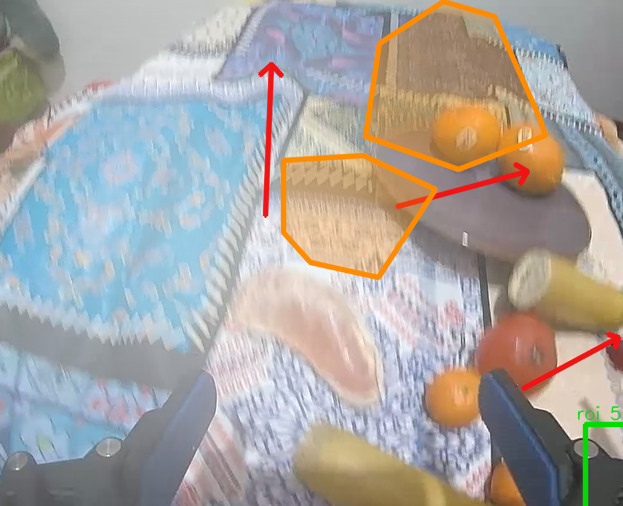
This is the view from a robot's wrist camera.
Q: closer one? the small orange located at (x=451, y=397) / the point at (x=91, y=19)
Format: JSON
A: {"estimate": "small orange located at (x=451, y=397)"}
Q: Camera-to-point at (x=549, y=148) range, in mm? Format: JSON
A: {"estimate_mm": 257}
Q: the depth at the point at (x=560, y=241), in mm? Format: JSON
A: {"estimate_mm": 237}
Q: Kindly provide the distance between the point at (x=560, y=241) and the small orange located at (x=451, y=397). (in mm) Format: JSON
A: {"estimate_mm": 168}
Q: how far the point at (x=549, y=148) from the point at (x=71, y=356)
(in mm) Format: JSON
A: {"estimate_mm": 408}
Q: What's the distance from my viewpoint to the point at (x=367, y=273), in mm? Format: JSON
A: {"estimate_mm": 233}
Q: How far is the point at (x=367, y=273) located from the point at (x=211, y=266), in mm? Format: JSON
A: {"estimate_mm": 103}
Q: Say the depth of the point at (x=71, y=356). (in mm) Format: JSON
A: {"estimate_mm": 203}
